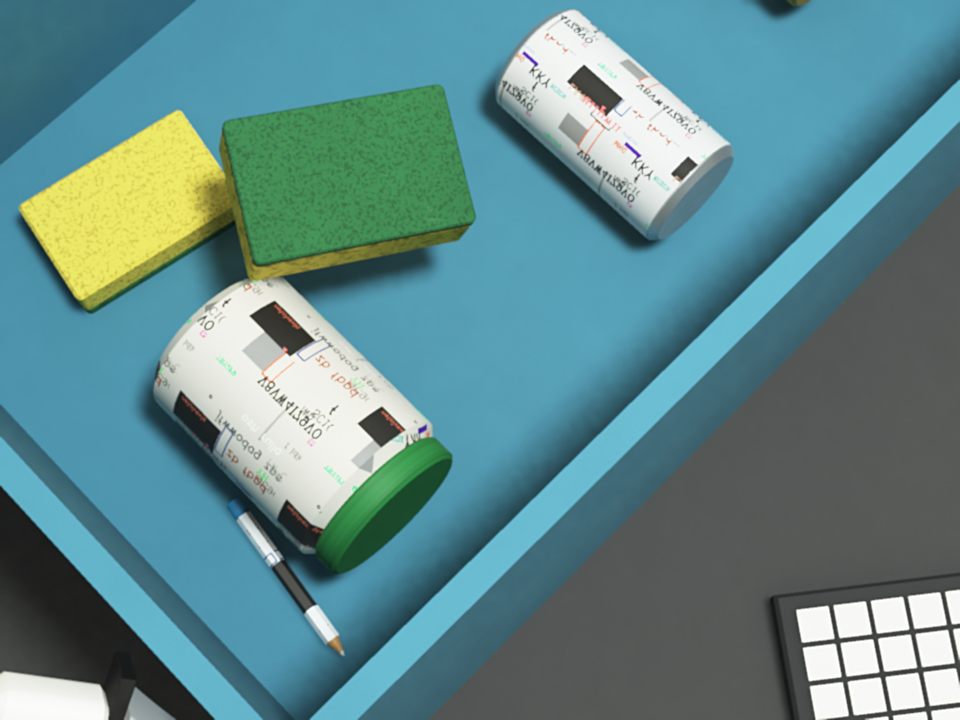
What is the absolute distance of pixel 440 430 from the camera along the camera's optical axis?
825mm

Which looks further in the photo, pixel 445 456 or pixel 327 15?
pixel 327 15

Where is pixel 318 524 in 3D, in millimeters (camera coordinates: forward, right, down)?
(736, -77, 78)

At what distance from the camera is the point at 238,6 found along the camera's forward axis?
902 mm

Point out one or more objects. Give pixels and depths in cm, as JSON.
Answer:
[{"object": "can", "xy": [613, 123], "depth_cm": 80.7}, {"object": "sponge", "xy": [345, 181], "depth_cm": 74.7}]

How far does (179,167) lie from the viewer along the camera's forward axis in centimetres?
84.4

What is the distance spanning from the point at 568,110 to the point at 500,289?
104 mm

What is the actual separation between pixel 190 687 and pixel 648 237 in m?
0.371

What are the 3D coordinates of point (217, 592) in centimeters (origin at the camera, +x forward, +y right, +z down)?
(80.1, -13.5, 12.0)

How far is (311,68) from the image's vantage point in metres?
0.889

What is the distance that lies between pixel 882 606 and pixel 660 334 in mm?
183

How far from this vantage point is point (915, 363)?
83.6 cm

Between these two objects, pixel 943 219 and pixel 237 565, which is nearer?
pixel 237 565

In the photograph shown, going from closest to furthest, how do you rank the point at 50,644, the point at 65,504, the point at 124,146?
the point at 65,504 → the point at 50,644 → the point at 124,146

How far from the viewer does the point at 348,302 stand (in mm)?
847

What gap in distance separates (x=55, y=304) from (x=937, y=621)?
493 millimetres

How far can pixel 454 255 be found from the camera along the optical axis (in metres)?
0.854

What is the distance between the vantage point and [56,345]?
2.760 feet
